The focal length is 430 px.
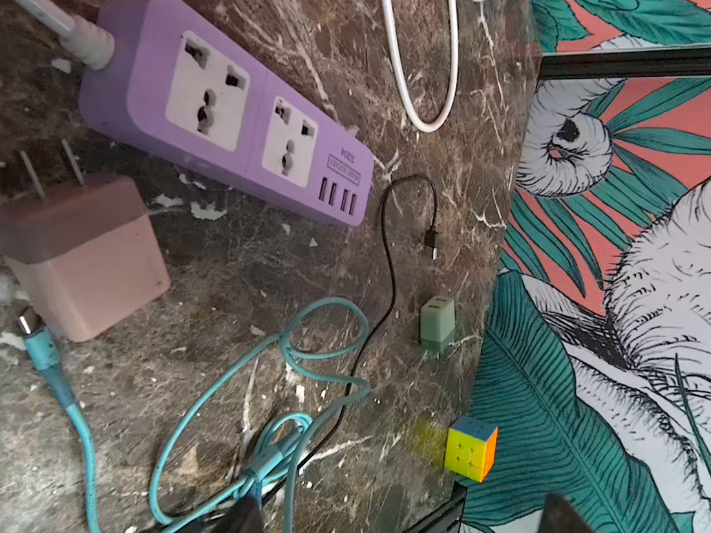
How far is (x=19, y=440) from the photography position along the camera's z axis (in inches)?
6.89

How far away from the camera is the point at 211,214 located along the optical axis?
9.02 inches

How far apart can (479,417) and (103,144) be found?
2.296 ft

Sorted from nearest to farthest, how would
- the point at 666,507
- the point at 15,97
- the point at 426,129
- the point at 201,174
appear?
the point at 15,97, the point at 201,174, the point at 426,129, the point at 666,507

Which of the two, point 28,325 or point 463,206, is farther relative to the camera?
point 463,206

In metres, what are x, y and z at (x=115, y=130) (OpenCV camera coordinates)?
(-0.088, -0.048, 0.173)

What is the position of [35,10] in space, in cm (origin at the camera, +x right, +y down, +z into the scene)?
(-10.1, -7.7, 15.0)

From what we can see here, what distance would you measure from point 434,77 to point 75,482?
0.386 m

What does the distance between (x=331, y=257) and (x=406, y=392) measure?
0.212 m

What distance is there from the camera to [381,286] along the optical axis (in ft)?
1.261

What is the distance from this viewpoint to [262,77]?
0.204 meters

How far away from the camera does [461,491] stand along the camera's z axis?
27.66 inches

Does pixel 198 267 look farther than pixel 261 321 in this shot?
No

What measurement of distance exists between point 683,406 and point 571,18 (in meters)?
0.599

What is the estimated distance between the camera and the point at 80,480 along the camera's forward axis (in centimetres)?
19.5

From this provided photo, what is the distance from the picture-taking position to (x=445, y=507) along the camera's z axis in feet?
2.115

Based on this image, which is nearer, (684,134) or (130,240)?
(130,240)

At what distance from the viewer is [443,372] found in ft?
1.798

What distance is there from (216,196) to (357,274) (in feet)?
0.474

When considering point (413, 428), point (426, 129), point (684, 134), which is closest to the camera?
point (426, 129)

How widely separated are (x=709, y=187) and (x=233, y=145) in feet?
2.465

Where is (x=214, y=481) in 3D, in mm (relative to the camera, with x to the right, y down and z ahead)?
(-79, 115, 257)

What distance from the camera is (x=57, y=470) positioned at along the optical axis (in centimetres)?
18.7
